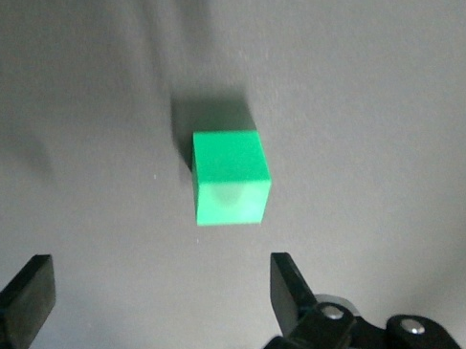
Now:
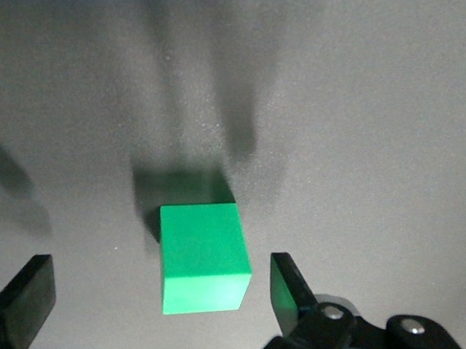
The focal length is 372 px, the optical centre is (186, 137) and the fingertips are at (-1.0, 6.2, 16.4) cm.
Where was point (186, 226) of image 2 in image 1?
[215, 149]
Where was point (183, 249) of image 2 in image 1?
[213, 163]
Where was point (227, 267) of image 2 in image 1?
[251, 175]
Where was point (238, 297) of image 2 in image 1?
[261, 208]
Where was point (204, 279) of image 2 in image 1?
[232, 185]
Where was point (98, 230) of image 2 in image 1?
[140, 160]
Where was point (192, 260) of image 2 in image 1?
[221, 170]
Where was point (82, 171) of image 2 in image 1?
[127, 101]
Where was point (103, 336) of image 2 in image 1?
[143, 269]
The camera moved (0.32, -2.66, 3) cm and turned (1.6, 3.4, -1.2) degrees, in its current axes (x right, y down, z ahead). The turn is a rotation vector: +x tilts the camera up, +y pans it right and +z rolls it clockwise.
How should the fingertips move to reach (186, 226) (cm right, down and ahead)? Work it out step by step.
Match in image 1: (215, 149)
Lens distortion: small
With the camera's turn undone = (215, 149) rotated by (-1.6, -3.4, 1.2) degrees = (193, 160)
Disparity in y = 160 - 226 = -66 px
Pixels from centre = 160 - 137 = 23 px
Depth = (focal length * move down - pixels from centre * move ahead) / disparity = (372 * (-2.66) - 23 * 3) / (-66) = (-989.52 - 69) / (-66) = -1058.52 / (-66) = 16.0 cm
Right of the camera = (x - centre x) * depth / focal length = (186 - 186) * 16.0 / 372 = 0.0 cm
Down from the camera = (y - centre y) * depth / focal length = (226 - 137) * 16.0 / 372 = 3.8 cm
Offset = (right, down, depth) - fingertips = (0.0, 3.8, 16.0) - (-1.0, 6.2, 16.4) = (1.0, -2.4, -0.4) cm
Between the fingers? no
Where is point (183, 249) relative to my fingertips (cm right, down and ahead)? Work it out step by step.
Match in image 1: (213, 163)
Lens distortion: small
With the camera's turn undone = (213, 163) rotated by (-1.6, -3.4, 1.2) degrees = (190, 174)
Disparity in y = 174 - 249 = -75 px
Pixels from centre = 174 - 137 = 37 px
Depth = (focal length * move down - pixels from centre * move ahead) / disparity = (372 * (-2.66) - 37 * 3) / (-75) = (-989.52 - 111) / (-75) = -1100.52 / (-75) = 14.7 cm
Right of the camera = (x - centre x) * depth / focal length = (183 - 186) * 14.7 / 372 = -0.1 cm
Down from the camera = (y - centre y) * depth / focal length = (249 - 137) * 14.7 / 372 = 4.4 cm
Offset = (right, down, depth) - fingertips = (-0.1, 4.4, 14.7) - (-1.0, 6.2, 16.4) = (0.9, -1.8, -1.7) cm
Between the fingers? no
